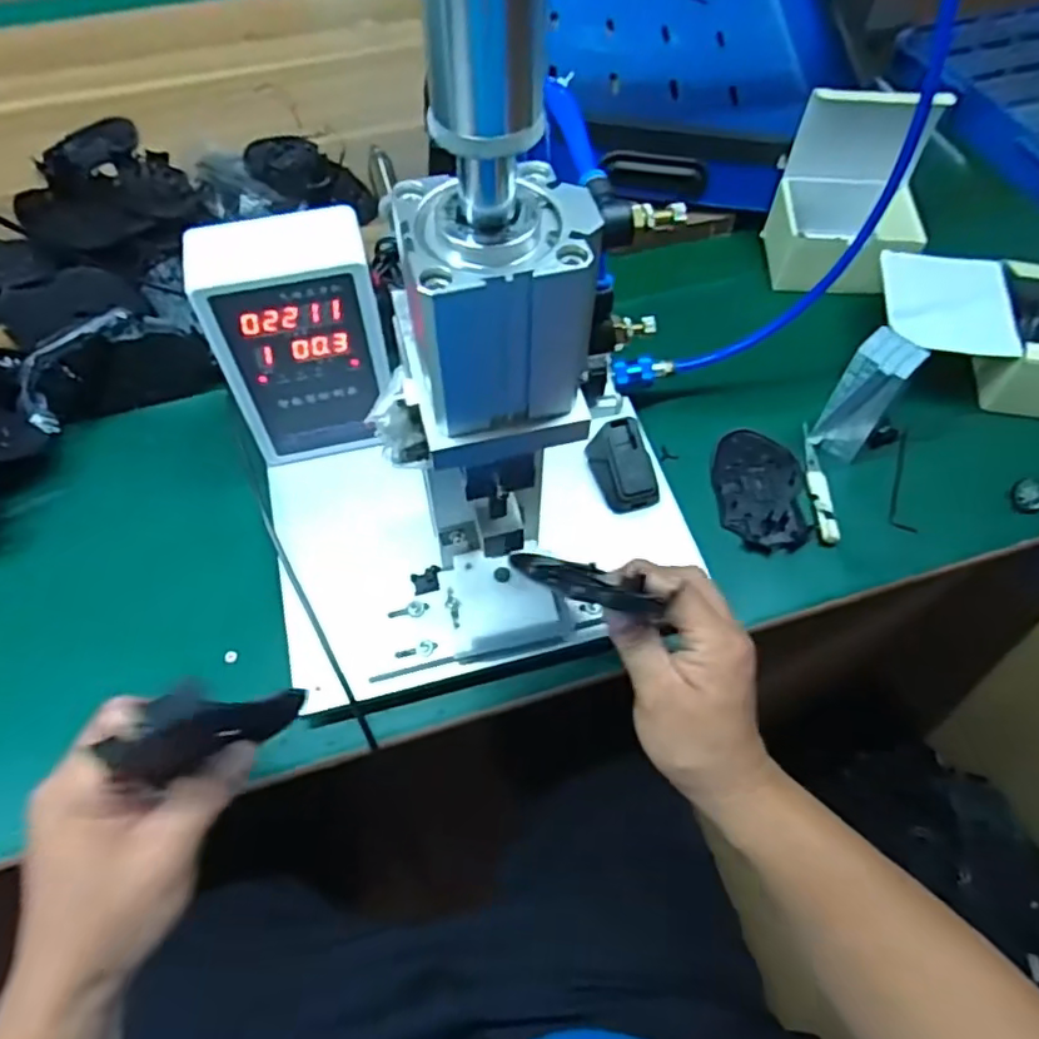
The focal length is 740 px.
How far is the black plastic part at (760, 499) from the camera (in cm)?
60.0
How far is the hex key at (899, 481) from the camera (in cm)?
60.7
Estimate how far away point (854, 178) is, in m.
0.619
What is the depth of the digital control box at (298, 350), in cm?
51.8
